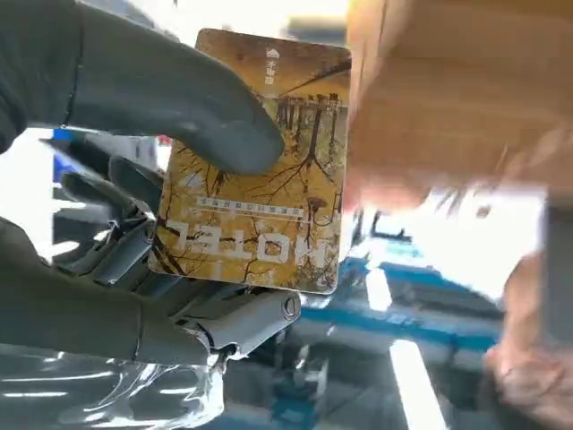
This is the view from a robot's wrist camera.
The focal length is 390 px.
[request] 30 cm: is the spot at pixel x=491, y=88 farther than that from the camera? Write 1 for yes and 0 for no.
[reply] 0
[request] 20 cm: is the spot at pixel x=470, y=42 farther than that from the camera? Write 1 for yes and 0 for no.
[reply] 0
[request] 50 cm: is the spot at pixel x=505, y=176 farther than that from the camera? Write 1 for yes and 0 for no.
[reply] 0
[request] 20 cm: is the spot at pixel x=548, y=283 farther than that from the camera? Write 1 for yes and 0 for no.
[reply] 1
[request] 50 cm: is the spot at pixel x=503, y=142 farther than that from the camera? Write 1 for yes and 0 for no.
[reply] 0
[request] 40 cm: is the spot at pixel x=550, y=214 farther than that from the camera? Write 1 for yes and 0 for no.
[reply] 0
